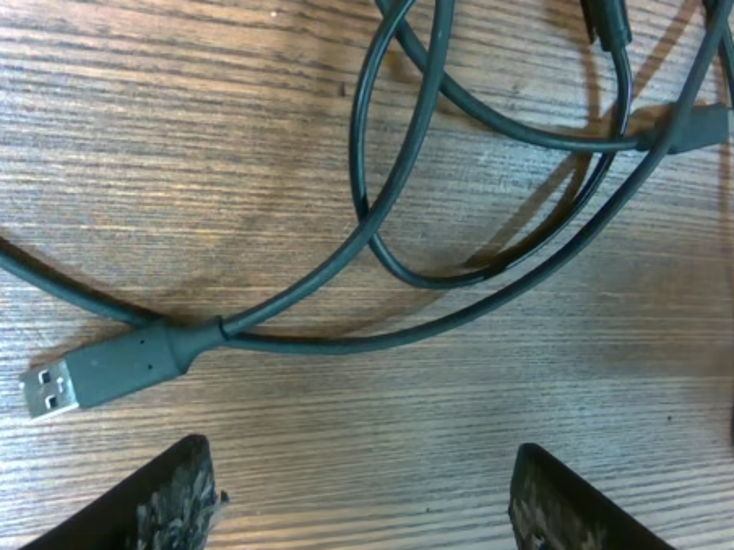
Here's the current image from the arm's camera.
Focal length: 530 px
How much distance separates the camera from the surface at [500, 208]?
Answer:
15.1 centimeters.
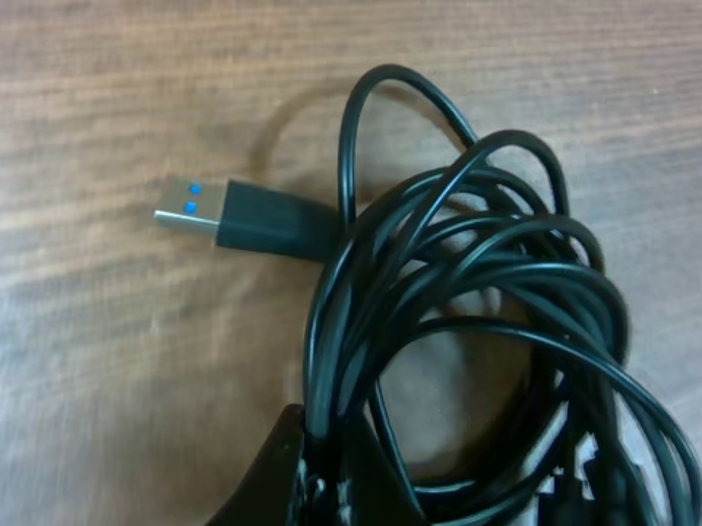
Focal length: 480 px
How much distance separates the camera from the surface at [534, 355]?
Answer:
12.8 centimeters.
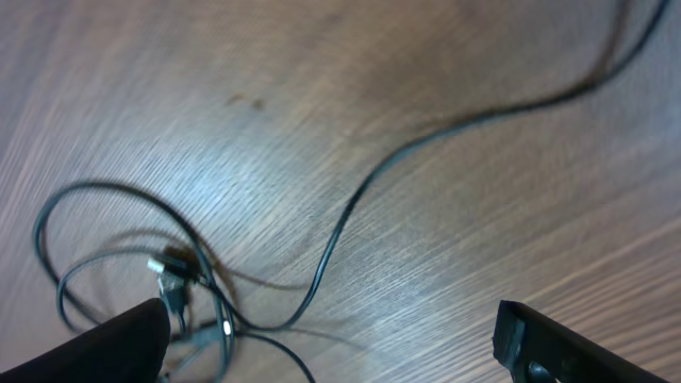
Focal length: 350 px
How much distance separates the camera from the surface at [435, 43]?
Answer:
14.5 centimeters.
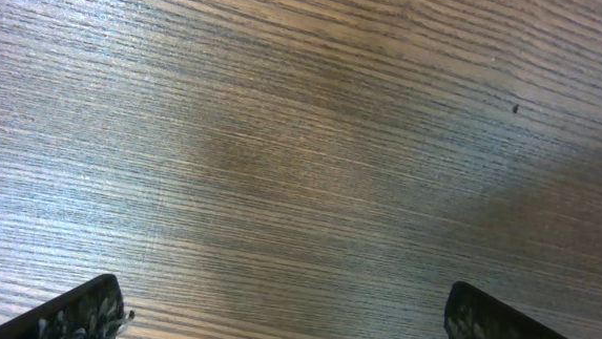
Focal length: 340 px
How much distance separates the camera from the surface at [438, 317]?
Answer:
16.6 centimeters.
